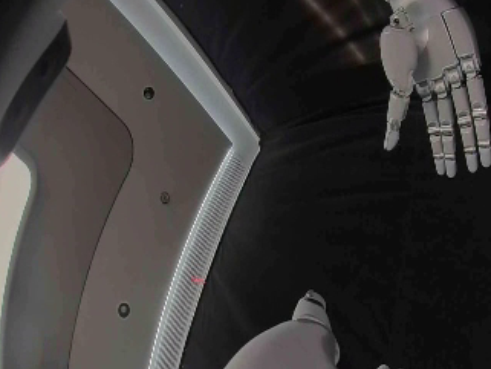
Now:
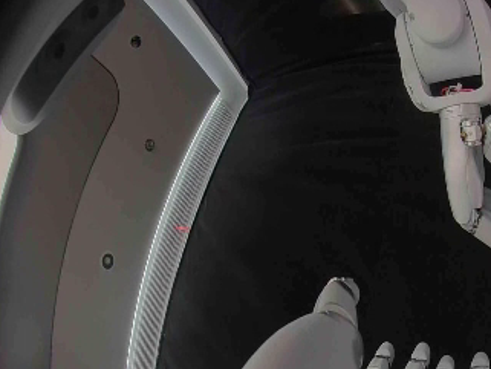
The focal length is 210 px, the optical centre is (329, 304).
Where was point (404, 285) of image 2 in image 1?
[417, 354]
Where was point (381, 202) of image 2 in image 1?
[393, 266]
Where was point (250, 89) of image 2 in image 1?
[261, 141]
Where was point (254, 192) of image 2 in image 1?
[267, 249]
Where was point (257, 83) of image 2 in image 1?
[268, 135]
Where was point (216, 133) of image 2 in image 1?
[229, 185]
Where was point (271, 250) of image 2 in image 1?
[284, 312]
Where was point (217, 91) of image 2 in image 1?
[230, 143]
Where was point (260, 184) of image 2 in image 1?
[273, 242]
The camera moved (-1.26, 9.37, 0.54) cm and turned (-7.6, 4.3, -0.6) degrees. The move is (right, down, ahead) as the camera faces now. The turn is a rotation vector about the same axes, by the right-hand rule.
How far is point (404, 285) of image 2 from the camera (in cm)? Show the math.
In image 1: (417, 354)
Lens distortion: too large to triangulate
Estimated depth ≈ 66.5 cm
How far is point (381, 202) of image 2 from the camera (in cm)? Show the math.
In image 1: (393, 266)
Lens distortion: too large to triangulate
Estimated depth ≈ 73.7 cm
